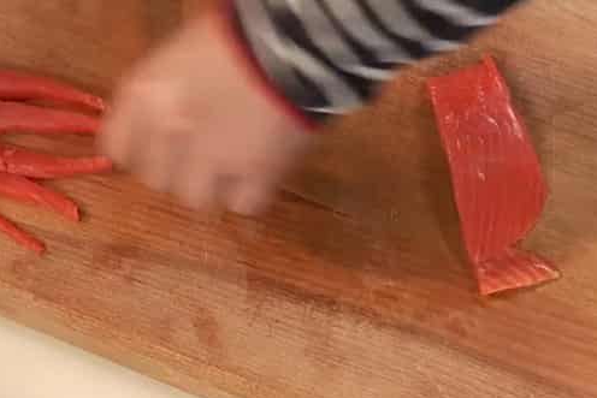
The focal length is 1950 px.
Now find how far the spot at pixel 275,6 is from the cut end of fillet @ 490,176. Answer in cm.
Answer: around 26.9 centimeters
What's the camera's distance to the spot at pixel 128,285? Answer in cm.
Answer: around 98.1 centimeters
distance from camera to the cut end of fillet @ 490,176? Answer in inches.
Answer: around 39.2 inches
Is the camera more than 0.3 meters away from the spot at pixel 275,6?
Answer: yes
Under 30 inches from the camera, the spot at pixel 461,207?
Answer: no
